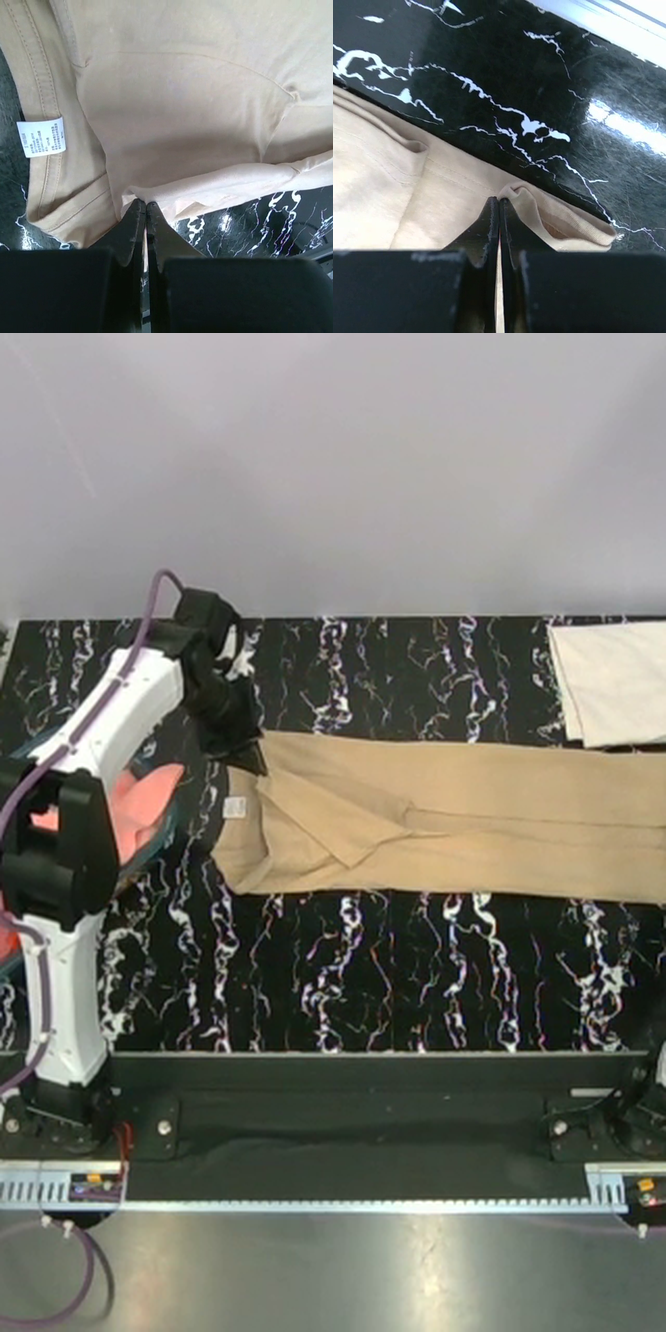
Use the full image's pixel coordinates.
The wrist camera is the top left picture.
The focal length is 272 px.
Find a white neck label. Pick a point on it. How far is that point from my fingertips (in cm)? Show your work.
Where the fingertips would meet: at (146, 204), depth ≈ 14.9 cm
White neck label: at (42, 138), depth ≈ 19.9 cm
Forward = object depth − fingertip depth = 19.9 − 14.9 = 5.0 cm
Right of the fingertips ≈ -7.8 cm
Down from the fingertips ≈ -4.2 cm
Total distance = √(forward² + right² + down²) = √(5.0² + (-7.8)² + (-4.2)²) = 10.2 cm
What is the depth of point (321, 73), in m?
0.272
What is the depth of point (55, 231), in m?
0.254
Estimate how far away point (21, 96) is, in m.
0.183
